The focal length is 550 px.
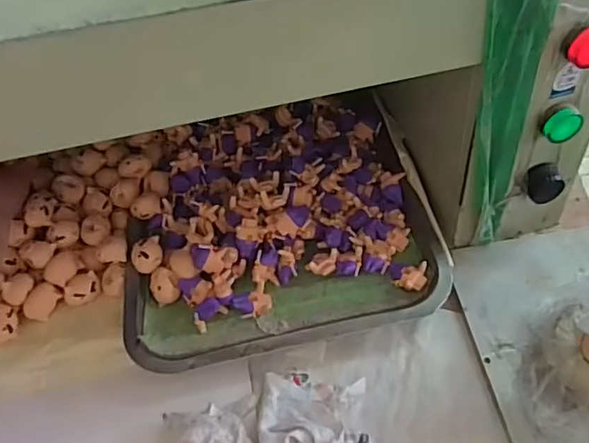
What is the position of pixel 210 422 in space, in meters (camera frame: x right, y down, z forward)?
(-0.058, 0.137, 0.409)

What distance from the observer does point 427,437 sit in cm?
41.2

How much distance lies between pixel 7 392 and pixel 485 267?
39.3 cm

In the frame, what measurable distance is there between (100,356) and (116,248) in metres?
0.086

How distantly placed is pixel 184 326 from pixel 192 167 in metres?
0.144

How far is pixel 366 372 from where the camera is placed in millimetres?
444

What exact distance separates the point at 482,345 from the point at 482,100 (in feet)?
0.641

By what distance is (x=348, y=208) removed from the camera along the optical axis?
49.8cm

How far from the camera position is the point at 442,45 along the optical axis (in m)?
0.320

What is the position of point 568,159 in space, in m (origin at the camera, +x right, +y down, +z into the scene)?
(0.219, -0.050, 0.430)

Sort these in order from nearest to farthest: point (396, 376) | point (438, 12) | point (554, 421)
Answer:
point (438, 12) → point (554, 421) → point (396, 376)

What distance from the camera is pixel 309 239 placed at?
0.477m

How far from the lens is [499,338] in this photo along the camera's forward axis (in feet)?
1.434

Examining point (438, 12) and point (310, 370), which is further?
point (310, 370)

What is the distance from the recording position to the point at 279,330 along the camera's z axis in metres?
0.454

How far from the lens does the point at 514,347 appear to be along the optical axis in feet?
1.411

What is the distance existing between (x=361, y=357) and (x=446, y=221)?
0.142m

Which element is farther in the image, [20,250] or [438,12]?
[20,250]

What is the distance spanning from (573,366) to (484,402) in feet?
0.229

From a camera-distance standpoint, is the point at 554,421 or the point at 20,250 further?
the point at 20,250

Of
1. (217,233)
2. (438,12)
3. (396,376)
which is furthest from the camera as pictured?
(217,233)

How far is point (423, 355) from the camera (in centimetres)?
44.6

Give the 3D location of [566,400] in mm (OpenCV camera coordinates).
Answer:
(189, 122, 395)
